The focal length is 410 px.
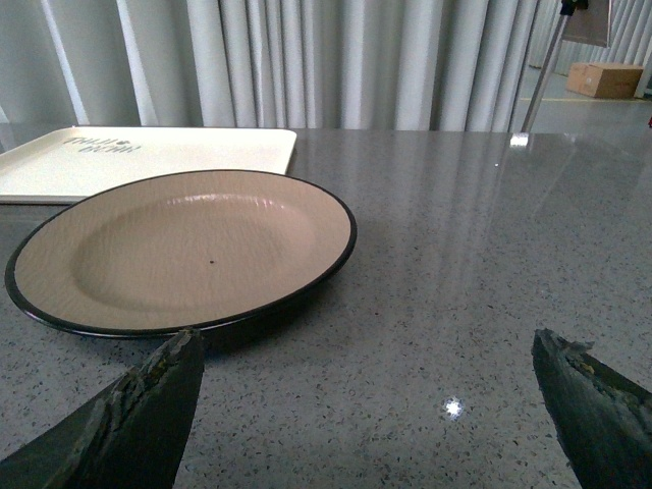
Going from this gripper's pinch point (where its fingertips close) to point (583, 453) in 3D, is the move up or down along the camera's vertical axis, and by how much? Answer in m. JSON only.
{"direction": "down", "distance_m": 0.020}

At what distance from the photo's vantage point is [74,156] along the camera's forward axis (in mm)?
563

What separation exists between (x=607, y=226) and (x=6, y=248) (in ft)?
1.814

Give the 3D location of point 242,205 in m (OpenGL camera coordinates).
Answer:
(-0.072, 0.038, -0.353)

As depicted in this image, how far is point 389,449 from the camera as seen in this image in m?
0.190

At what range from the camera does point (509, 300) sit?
291 millimetres

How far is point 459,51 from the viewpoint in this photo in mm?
648

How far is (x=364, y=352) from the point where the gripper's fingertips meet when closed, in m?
0.149

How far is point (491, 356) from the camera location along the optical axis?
24.3 centimetres

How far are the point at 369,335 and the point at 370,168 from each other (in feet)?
1.054

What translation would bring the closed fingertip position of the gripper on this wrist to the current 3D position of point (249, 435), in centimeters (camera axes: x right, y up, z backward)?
(-4.5, -6.8, -9.5)

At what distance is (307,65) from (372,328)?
1.720 feet

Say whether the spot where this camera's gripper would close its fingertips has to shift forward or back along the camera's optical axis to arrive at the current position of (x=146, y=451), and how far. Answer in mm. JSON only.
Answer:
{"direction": "back", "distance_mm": 25}

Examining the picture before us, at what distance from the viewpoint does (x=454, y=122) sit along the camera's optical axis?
2.317 feet

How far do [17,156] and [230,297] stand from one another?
48.3cm

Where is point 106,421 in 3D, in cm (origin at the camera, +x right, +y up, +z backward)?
(-3.7, -2.9, -6.7)

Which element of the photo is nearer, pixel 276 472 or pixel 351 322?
pixel 276 472

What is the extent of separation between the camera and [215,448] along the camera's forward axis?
190 millimetres

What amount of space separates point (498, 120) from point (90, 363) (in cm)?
69.7

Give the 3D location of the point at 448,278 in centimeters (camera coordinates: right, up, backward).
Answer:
(9.5, -2.3, -31.5)

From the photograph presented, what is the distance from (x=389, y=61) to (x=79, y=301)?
626mm

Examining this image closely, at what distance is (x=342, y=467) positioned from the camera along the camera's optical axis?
0.599ft

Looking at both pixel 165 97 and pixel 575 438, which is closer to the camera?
pixel 575 438

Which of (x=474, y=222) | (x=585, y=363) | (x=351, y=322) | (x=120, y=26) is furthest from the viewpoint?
(x=120, y=26)

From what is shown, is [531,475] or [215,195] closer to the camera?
[531,475]

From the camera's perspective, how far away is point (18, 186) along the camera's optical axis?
0.465 metres

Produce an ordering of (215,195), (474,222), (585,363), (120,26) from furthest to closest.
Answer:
(120,26) → (474,222) → (215,195) → (585,363)
